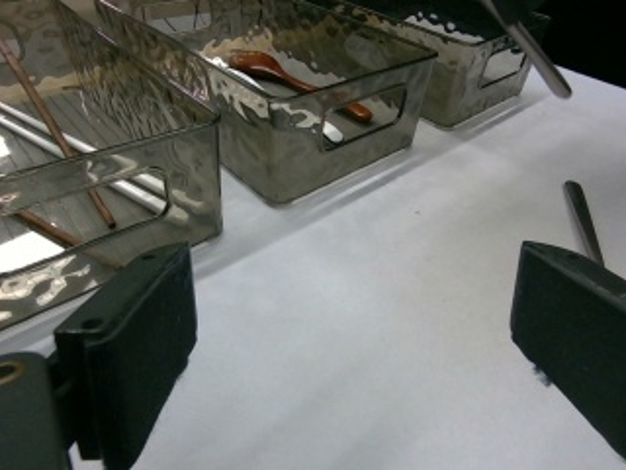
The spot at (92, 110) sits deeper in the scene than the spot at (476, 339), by fourteen centimetres.
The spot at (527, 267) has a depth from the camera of nine centimetres.
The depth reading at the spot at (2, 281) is eighteen centimetres.
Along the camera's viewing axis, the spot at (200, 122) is twenty-three centimetres out.
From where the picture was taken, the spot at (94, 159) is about eighteen centimetres away.
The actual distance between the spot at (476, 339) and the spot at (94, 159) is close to twenty centimetres.
